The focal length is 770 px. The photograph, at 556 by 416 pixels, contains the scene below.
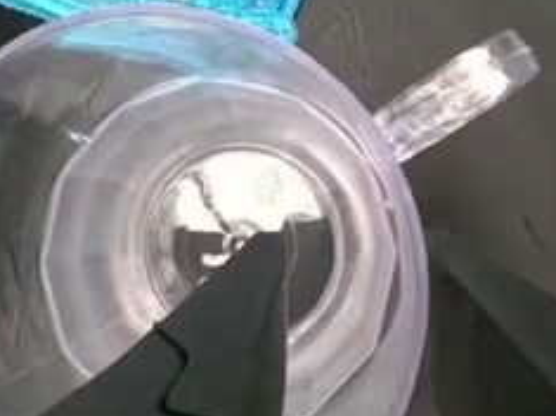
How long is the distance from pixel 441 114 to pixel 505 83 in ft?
0.05

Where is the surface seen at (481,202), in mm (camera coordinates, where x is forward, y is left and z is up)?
(173, -46, 2)

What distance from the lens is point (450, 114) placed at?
17.4 centimetres

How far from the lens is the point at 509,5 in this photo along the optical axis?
17.2 centimetres

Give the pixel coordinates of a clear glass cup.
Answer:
(34,273)

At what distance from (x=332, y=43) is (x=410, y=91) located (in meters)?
0.02

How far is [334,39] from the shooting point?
0.18 metres

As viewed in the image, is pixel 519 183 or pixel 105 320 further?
pixel 519 183

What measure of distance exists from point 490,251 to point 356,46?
0.184ft

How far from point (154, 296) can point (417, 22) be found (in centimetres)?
8.6

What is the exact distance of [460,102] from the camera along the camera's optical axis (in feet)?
0.57

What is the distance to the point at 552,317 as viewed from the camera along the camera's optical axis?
3.08 inches

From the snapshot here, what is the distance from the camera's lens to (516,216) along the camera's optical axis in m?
0.17

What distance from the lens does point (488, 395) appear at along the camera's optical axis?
8.1 centimetres

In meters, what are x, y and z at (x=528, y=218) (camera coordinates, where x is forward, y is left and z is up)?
(0.172, -0.056, -0.002)

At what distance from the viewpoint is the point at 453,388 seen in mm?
93
